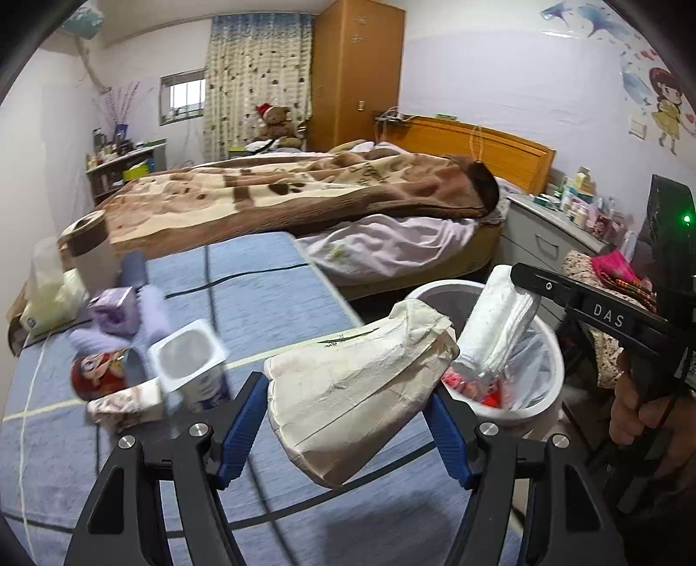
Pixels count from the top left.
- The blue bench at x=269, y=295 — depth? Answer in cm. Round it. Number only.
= 33
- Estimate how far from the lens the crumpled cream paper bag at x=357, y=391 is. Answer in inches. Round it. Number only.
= 4
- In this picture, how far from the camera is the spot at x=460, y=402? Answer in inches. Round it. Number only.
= 4
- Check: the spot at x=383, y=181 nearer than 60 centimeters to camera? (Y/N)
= N
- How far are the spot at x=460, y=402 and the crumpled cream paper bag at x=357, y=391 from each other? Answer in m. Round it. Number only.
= 0.04
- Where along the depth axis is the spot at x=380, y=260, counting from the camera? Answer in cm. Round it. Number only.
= 66
